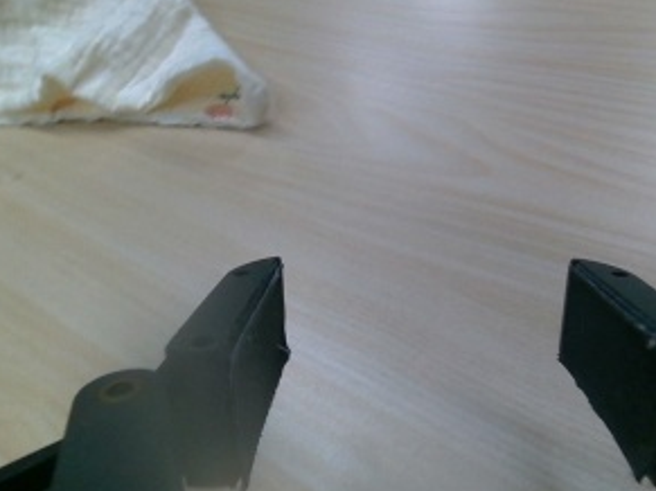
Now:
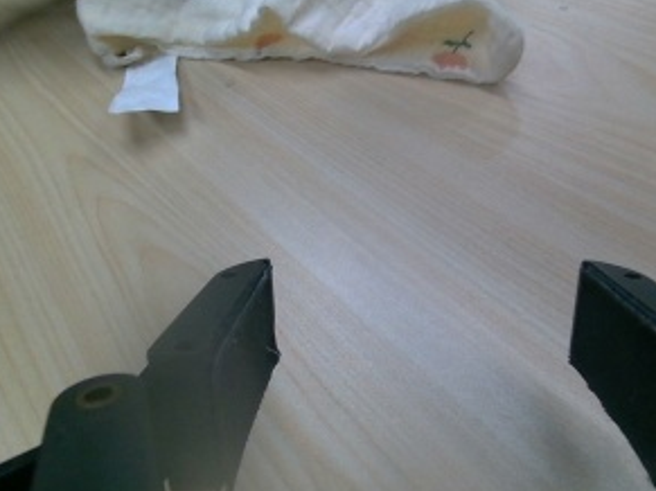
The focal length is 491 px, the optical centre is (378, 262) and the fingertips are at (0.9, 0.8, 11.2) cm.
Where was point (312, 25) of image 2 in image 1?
[94, 88]
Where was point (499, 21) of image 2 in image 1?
[242, 75]
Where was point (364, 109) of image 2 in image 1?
[148, 162]
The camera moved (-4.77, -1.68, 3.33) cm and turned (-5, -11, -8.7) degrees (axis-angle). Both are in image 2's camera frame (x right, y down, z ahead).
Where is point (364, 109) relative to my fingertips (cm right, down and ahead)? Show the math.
Match in image 1: (148, 162)
Lens distortion: small
With the camera's turn undone = (148, 162) rotated by (5, 11, 8.7) degrees = (270, 99)
Disparity in x = 270 − 364 = -94 px
Pixels from centre = 270 − 378 = -108 px
Depth = (focal length × move right − pixels from centre × move ahead) / disparity = (491 × (-4.77) − (-108) × 3.33) / (-94) = (-2342.07 − (-359.64)) / (-94) = -1982.43 / (-94) = 21.1 cm
Right of the camera = (x − centre x) × depth / focal length = (364 − 378) × 21.1 / 491 = -0.6 cm
Down from the camera = (y − centre y) × depth / focal length = (109 − 262) × 21.1 / 491 = -6.6 cm
Offset = (right, down, depth) − fingertips = (-0.6, -6.6, 21.1) − (0.9, 0.8, 11.2) = (-1.5, -7.4, 9.9) cm
Would the fingertips close on that exact spot? no
